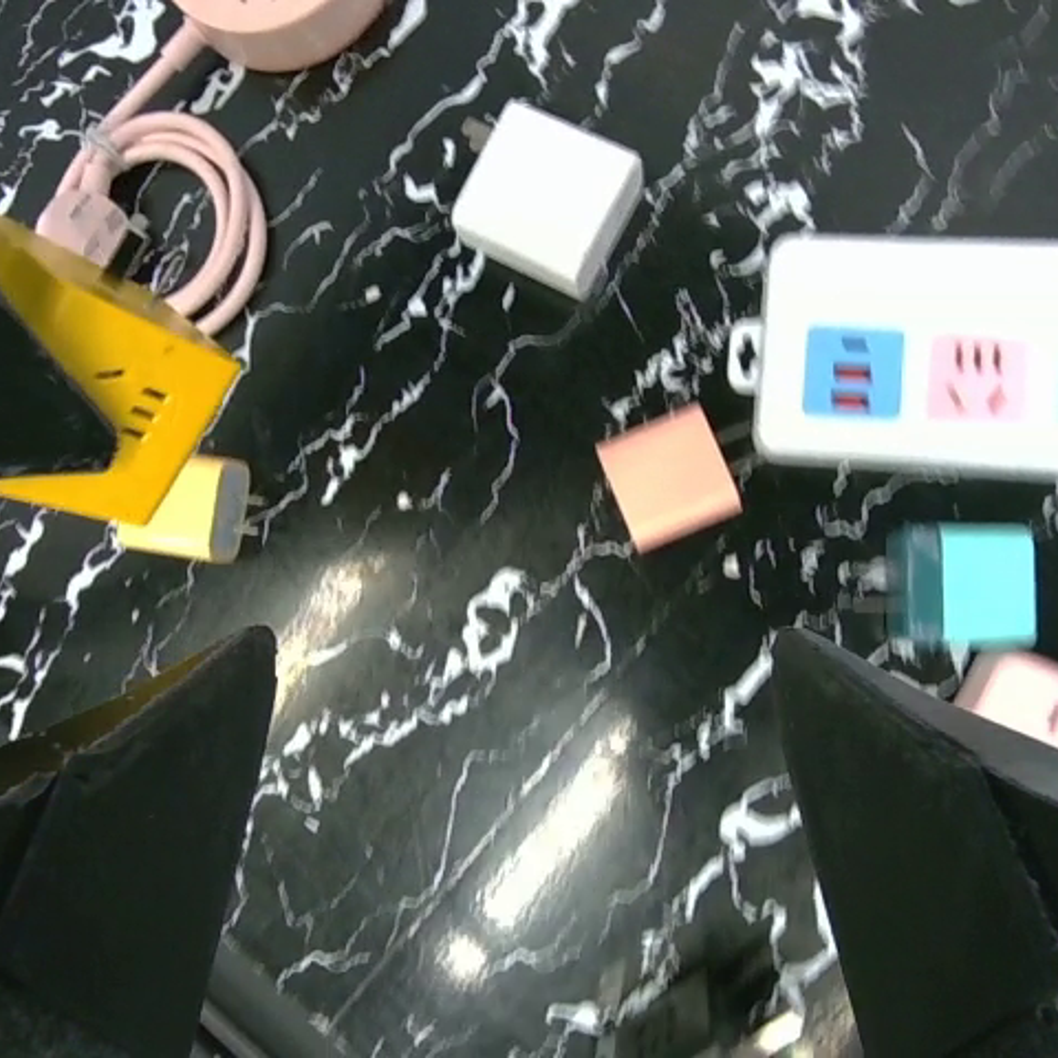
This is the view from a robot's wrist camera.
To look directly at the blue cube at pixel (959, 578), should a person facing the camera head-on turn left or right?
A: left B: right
A

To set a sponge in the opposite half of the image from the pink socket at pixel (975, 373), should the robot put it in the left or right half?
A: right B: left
B

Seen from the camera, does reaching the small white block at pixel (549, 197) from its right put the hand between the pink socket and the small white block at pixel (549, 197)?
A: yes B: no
A

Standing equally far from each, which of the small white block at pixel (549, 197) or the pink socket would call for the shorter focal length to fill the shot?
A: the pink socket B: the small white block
B

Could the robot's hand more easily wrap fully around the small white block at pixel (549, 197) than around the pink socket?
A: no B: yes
A

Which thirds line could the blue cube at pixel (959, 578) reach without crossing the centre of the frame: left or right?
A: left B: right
B

